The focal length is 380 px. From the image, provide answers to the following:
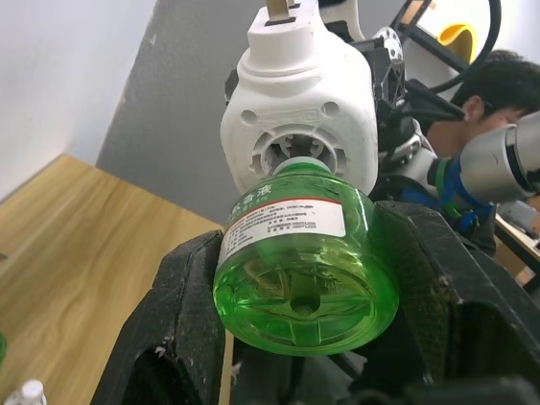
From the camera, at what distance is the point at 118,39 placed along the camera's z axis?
447mm

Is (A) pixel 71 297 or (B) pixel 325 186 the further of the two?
(A) pixel 71 297

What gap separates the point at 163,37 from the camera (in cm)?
52.9

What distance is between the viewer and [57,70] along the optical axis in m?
0.335

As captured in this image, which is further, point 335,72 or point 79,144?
point 79,144

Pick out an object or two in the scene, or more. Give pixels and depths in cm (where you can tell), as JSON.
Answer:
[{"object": "mosquito repellent heater", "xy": [300, 122], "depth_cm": 11.9}, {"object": "person", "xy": [500, 93]}]

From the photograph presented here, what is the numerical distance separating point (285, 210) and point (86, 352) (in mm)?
273

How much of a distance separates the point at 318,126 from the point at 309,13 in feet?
0.108

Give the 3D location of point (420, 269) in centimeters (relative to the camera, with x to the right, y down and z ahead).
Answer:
(2.9, 1.3, 7.1)

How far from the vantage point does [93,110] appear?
1.573ft

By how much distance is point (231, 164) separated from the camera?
0.445ft

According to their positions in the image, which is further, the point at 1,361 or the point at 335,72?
the point at 1,361

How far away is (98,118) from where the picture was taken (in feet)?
1.687

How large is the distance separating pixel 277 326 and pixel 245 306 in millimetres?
11

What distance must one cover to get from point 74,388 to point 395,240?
274 mm

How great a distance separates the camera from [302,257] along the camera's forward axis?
7.9cm

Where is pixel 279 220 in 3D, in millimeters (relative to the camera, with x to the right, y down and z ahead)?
(2, 4, 84)

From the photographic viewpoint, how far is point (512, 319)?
60 millimetres
